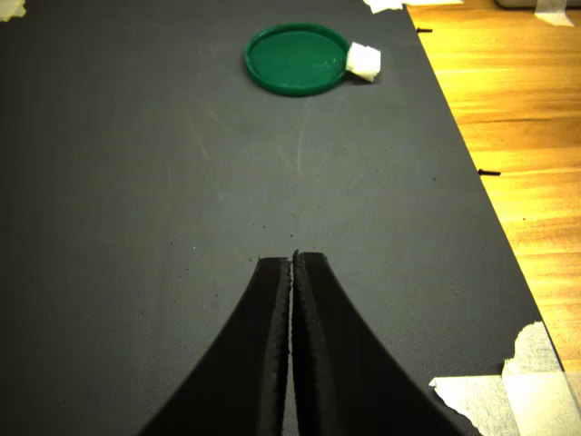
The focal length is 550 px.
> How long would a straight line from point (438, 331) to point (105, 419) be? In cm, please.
15.4 cm
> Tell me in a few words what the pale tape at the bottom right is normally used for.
sticking things in place
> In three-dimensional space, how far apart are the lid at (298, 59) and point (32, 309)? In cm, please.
23.2 cm
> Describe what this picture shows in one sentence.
A dark gripper points over a black mat taped onto a wooden surface, with a round green object and a small white block near the far end.
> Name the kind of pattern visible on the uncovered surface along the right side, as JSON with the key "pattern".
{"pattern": "wood grain"}
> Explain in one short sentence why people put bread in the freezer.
Freezing bread keeps it from going mouldy, so it lasts longer.
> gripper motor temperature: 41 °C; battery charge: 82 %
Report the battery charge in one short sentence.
The battery charge is 82 %.
